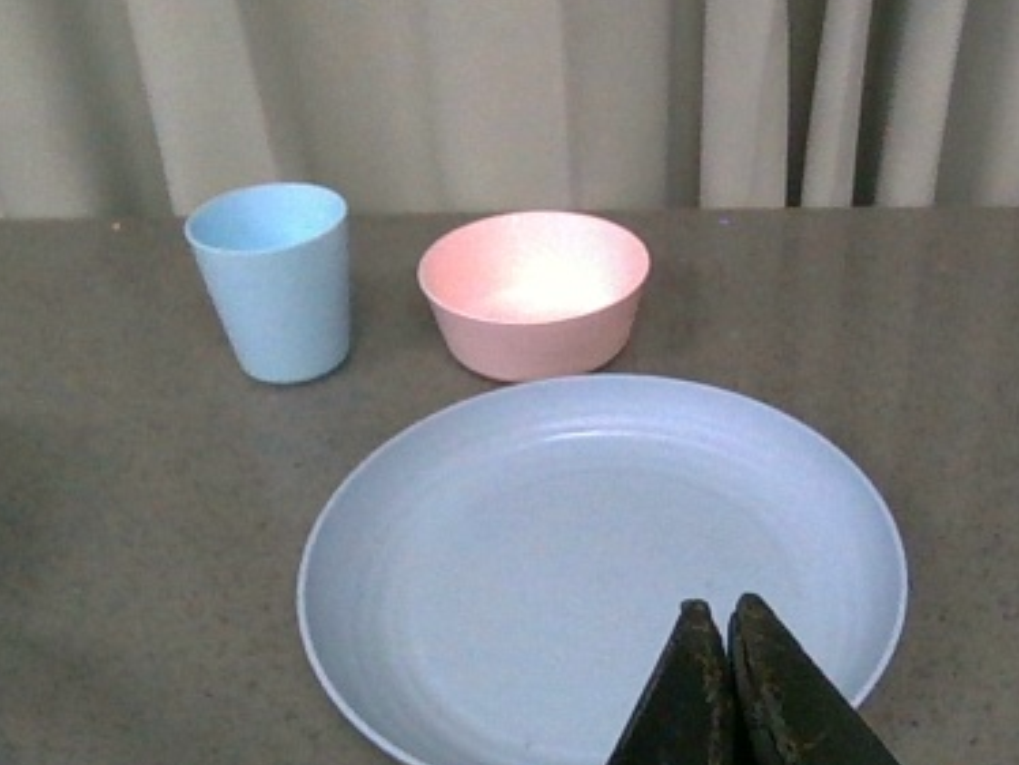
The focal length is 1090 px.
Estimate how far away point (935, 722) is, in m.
0.373
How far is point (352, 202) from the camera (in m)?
0.753
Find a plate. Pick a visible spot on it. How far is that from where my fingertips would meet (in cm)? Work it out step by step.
Where the fingertips would meet: pixel (718, 626), depth: about 10.0 cm
Plate: pixel (502, 567), depth: about 42.7 cm
Ahead = object depth - fingertip depth = 42.7 - 10.0 = 32.7 cm
Right of the fingertips: about -5.9 cm
Down from the fingertips: about 5.0 cm
Distance = sqrt(ahead^2 + right^2 + down^2) = sqrt(32.7^2 + (-5.9)^2 + 5.0^2) = 33.6 cm
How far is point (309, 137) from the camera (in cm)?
72.1
